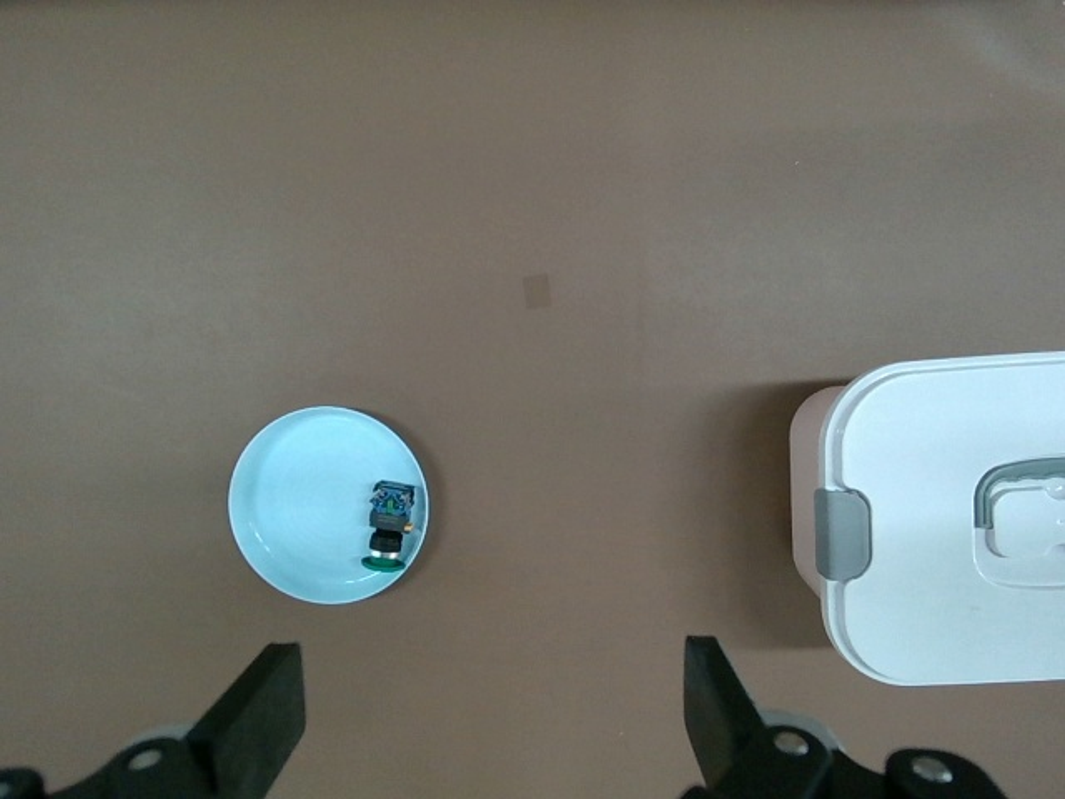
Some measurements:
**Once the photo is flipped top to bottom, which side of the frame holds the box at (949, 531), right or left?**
Right

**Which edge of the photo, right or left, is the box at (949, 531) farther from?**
Left

